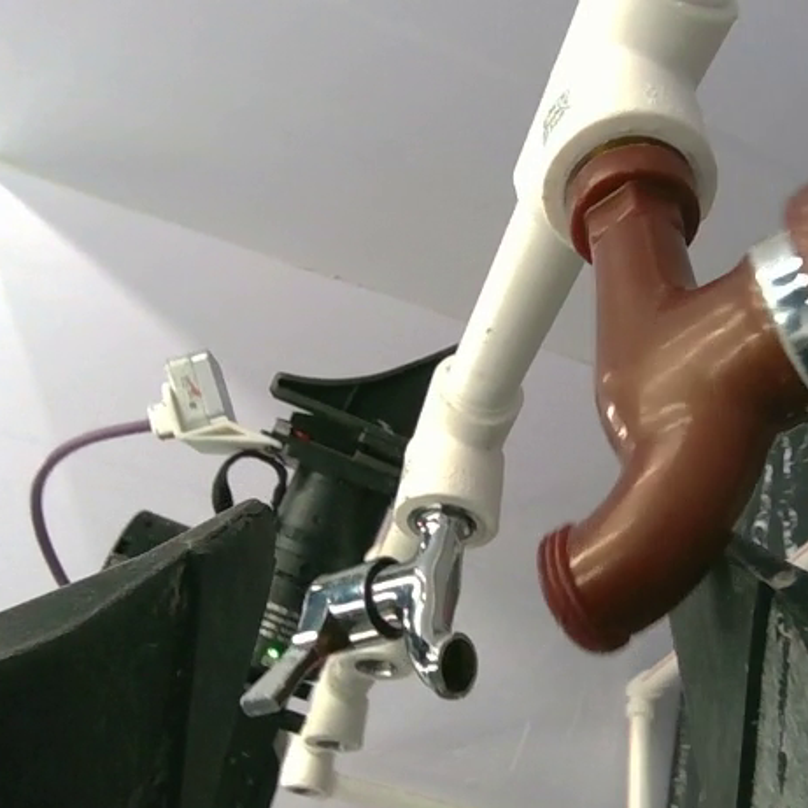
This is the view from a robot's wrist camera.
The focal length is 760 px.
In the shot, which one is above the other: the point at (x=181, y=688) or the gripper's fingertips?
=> the gripper's fingertips
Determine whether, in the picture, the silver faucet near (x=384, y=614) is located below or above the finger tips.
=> below
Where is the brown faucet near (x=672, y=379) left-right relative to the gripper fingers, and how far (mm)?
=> right: 32 mm
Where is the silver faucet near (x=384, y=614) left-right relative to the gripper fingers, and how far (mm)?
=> left: 31 mm
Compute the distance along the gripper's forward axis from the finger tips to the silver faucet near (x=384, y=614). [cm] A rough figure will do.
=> 3 cm
